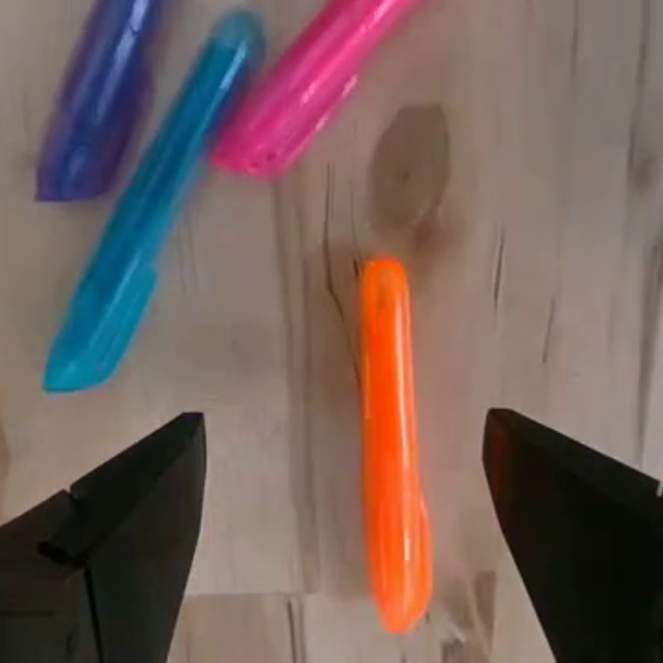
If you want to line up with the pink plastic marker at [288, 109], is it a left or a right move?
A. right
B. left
B
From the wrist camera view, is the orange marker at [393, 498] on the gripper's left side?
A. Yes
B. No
B
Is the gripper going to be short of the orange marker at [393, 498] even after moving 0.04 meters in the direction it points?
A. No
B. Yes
A
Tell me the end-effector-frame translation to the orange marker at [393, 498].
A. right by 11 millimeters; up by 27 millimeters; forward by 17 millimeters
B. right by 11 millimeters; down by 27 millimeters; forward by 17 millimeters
B
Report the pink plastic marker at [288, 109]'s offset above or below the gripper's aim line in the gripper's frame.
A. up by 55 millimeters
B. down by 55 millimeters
A
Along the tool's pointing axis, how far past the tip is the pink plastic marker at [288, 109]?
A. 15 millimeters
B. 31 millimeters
B
